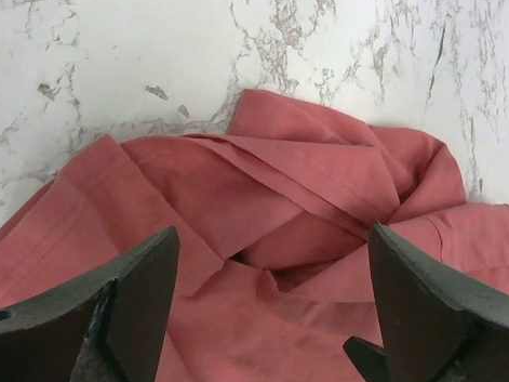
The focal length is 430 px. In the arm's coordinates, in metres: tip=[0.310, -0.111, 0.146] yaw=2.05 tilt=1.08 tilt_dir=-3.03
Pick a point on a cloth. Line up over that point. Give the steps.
Cloth: at (273, 202)
Where the gripper would land: (150, 231)
Offset right in the image ~ 0.073 m
Offset up in the image ~ 0.019 m
Image right, in the arm's axes = (cos(yaw), sin(yaw)) = (cos(2.05), sin(2.05)) = (-0.461, 0.887)
Image up, in the arm's axes = (-sin(yaw), cos(yaw)) = (-0.887, -0.461)
Move = offset right * image right + offset up * image up = 0.073 * (-0.461, 0.887) + 0.019 * (-0.887, -0.461) = (-0.051, 0.056) m
Goal = tip + move = (0.310, -0.111) + (-0.051, 0.056) = (0.259, -0.055) m
Length of the move = sqrt((-0.051)**2 + 0.056**2) = 0.076 m
Already lined up (within 0.02 m)? 0.076 >= 0.02, so no
